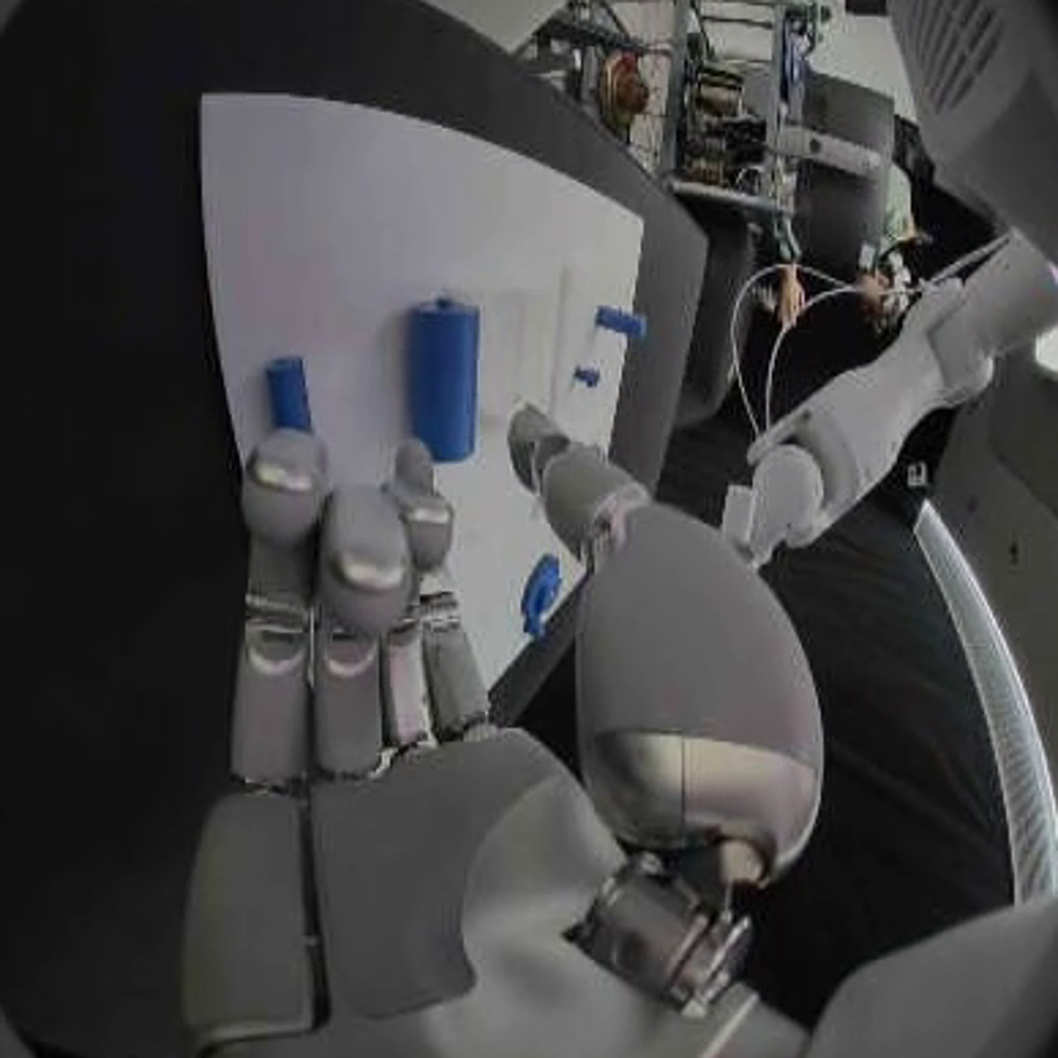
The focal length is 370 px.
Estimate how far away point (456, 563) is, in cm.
26.2
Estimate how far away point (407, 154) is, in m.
0.13
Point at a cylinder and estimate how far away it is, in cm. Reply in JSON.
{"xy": [445, 377], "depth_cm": 15.9}
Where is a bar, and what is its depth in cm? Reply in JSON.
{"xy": [290, 391], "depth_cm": 11.5}
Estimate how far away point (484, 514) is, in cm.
26.8
